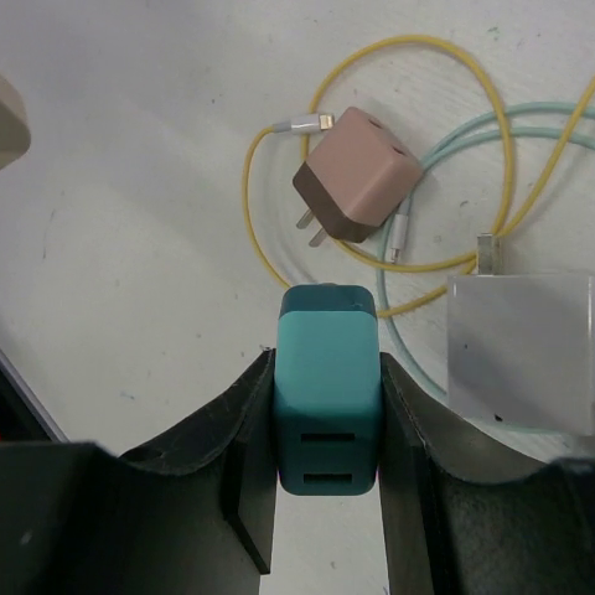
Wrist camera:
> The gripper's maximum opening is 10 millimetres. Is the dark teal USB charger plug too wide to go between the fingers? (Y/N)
Y.
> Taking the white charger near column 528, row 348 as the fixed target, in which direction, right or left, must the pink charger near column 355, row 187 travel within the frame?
Right.
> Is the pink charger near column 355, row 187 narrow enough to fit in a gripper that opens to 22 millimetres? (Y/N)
N.
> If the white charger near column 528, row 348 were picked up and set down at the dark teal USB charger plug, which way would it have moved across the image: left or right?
Left.
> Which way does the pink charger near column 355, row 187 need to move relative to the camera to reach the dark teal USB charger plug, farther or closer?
Closer.
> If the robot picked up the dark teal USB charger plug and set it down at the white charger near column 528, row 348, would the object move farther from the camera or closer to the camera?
Farther.
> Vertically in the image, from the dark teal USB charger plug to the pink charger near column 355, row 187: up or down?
Up.
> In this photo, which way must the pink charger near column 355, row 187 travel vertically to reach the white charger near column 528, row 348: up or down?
Down.
